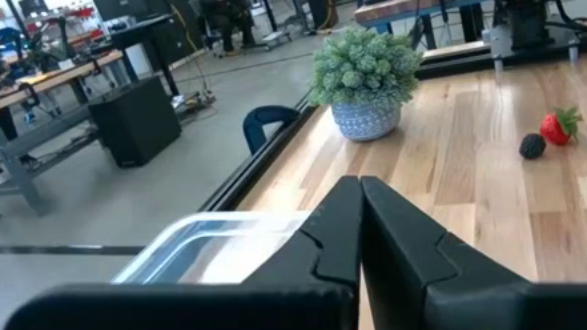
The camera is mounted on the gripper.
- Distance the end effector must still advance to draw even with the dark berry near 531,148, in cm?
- Something like 29.7 centimeters.
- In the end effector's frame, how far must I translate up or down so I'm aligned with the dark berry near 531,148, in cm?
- Go 11.3 centimeters down.
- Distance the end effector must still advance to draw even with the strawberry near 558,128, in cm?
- Something like 30.8 centimeters.
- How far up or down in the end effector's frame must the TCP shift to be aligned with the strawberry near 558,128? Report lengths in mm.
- Shift 96 millimeters down.
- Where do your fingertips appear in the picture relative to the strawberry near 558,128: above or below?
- The fingertips appear below the strawberry near 558,128 in the picture.
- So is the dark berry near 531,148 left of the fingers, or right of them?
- Should be right.
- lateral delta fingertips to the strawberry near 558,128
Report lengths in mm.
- It comes to 222 millimeters right.
